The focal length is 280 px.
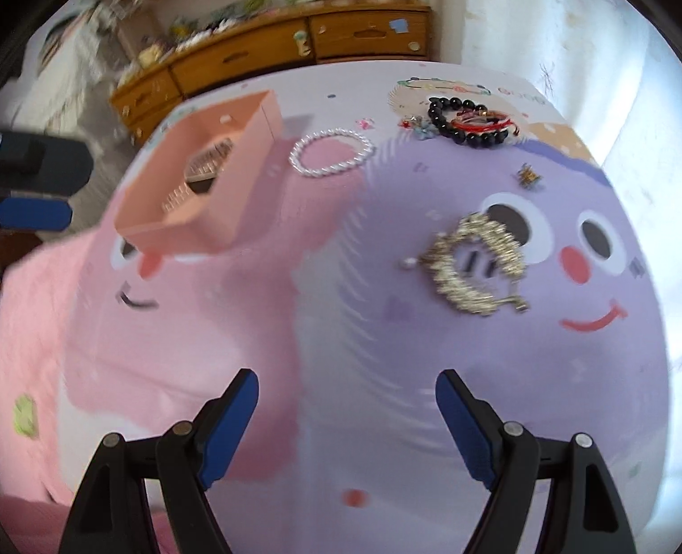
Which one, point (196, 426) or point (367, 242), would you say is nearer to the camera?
point (196, 426)

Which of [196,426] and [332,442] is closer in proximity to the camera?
[196,426]

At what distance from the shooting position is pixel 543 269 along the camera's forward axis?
0.159 metres

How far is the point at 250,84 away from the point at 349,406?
1.598ft

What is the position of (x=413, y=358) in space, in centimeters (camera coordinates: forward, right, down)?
(14.9, 4.2, 4.7)

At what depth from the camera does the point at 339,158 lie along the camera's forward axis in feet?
0.758

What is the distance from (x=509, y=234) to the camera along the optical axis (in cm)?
17.1

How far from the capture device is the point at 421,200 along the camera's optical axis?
0.198 meters

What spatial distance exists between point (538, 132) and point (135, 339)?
474mm

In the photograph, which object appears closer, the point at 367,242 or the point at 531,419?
the point at 531,419

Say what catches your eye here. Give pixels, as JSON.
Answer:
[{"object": "gold chain bracelet", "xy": [475, 268]}]

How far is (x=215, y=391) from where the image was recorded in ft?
0.509

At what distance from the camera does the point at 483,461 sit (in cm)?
5.8

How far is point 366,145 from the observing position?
233 mm

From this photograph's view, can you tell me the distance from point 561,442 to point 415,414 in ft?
0.291

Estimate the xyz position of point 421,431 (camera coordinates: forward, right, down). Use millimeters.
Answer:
(130, 45, 85)

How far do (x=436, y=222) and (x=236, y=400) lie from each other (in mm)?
169

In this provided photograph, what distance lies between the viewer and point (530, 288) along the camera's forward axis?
0.509ft
